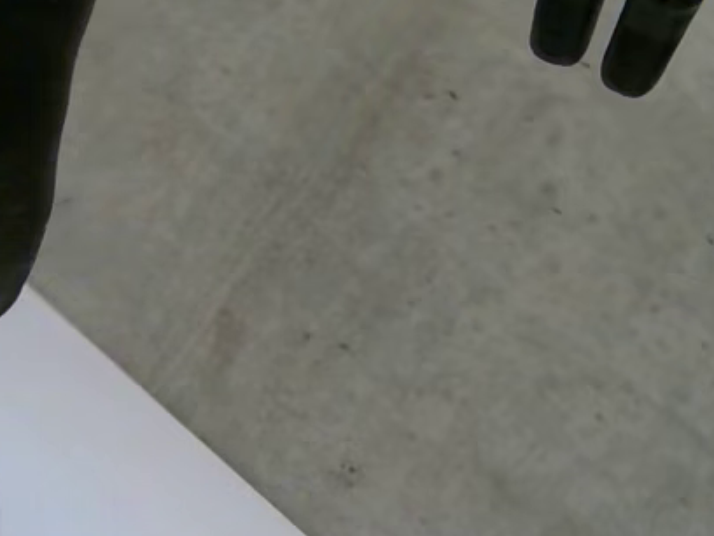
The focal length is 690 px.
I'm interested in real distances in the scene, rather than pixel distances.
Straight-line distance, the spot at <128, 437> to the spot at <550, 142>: 0.474 m.
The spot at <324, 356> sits 0.683 m from the camera.
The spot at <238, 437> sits 0.702 m from the camera.
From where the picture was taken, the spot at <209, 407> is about 0.711 m away.
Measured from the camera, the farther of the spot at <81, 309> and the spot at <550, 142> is the spot at <81, 309>.
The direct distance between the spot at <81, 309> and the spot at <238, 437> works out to 0.224 m.
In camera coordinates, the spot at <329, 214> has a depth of 0.686 m.
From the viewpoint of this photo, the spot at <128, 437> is 0.638 m away.
